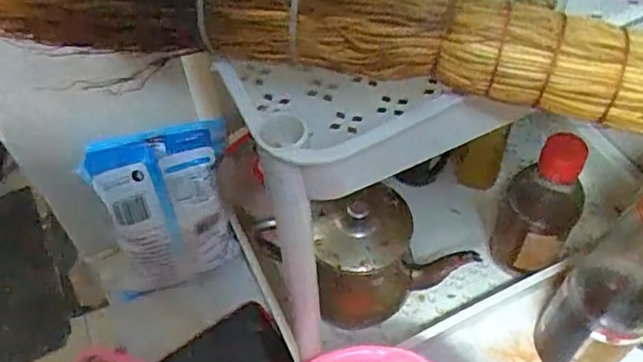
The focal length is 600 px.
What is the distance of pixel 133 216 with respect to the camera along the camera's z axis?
1.555ft

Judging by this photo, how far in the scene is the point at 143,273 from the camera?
0.506m

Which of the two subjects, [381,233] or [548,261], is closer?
[381,233]

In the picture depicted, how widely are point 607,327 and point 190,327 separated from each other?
0.340 metres

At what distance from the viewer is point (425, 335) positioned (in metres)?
0.460

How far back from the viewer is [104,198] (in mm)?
448

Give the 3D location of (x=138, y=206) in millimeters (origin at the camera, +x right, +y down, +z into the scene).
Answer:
(-145, 20, 471)

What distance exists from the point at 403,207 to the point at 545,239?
0.465 ft

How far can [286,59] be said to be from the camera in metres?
0.275

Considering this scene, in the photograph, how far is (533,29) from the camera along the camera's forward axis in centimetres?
21.5

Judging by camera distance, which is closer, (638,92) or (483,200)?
(638,92)

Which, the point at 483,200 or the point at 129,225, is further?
the point at 483,200

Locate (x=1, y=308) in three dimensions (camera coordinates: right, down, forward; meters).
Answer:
(-0.308, 0.122, 0.572)

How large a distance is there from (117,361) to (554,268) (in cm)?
34.2

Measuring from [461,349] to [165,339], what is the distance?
0.262 m

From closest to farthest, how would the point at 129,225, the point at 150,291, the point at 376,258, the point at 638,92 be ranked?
the point at 638,92, the point at 376,258, the point at 129,225, the point at 150,291

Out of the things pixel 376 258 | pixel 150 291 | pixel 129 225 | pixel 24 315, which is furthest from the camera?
pixel 24 315

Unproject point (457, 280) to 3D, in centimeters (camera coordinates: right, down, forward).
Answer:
(12.1, 8.8, 52.9)

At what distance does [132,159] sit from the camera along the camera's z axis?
0.448 meters

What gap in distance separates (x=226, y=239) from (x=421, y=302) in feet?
0.583

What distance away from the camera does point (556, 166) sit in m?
0.438

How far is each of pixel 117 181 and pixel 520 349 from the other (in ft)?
1.146

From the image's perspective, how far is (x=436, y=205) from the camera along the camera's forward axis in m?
0.590
